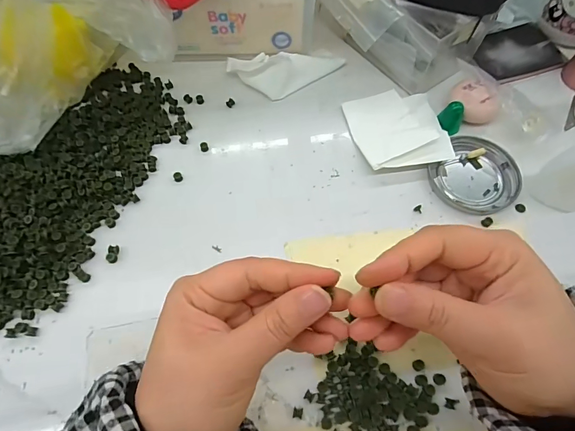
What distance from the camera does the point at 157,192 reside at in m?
0.331

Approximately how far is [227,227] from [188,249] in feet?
0.122

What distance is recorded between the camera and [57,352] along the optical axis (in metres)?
0.272

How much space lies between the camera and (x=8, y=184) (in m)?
0.315

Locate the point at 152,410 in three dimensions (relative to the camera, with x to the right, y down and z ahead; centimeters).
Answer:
(-6.1, 8.9, 16.7)

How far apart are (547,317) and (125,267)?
283 mm

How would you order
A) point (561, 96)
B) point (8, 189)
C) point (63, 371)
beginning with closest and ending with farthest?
point (63, 371)
point (8, 189)
point (561, 96)

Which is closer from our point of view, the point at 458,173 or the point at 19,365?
the point at 19,365

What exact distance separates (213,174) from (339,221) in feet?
0.405

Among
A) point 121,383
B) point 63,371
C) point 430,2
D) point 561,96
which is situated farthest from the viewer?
point 561,96

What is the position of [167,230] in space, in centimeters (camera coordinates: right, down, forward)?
(-10.3, 1.3, 31.5)

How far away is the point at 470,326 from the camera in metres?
0.158

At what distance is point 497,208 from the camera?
320 millimetres

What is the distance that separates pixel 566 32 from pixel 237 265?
44.8cm

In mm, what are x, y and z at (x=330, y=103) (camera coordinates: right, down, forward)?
(43, -114, 373)

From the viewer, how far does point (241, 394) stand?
0.549ft

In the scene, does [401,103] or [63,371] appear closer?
[63,371]

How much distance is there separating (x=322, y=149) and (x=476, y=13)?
0.599ft

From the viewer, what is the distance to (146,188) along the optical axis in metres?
0.332

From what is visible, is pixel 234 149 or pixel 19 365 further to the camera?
pixel 234 149

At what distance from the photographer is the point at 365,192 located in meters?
0.331

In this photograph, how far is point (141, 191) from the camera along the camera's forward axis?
33.0 cm

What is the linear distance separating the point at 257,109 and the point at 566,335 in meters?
0.306
